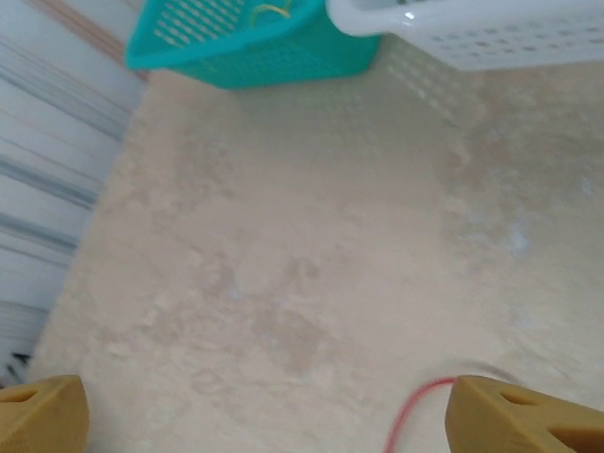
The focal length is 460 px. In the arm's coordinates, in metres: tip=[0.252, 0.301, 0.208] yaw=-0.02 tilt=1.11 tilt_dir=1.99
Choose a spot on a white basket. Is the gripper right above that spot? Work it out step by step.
White basket: at (480, 14)
Where the gripper would land: (520, 439)
Gap right in the picture ~ 0.050 m, ignoring height (the point only appears left of the landing spot because of the viewpoint)
Gap up in the picture ~ 0.163 m
Picture right, in the arm's axes = (cos(yaw), sin(yaw)) = (cos(-0.02), sin(-0.02)) = (1.000, -0.020)
Picture up, in the arm's axes = (-sin(yaw), cos(yaw)) = (0.020, 1.000)
Move = gap right * picture right + gap up * picture up = 0.050 * (1.000, -0.020) + 0.163 * (0.020, 1.000) = (0.053, 0.162) m
Goal = tip + move = (0.252, 0.301) + (0.053, 0.162) = (0.305, 0.463) m
Length of the move = sqrt(0.053**2 + 0.162**2) = 0.170 m
Lined up (within 0.02 m)? 0.170 >= 0.02, so no
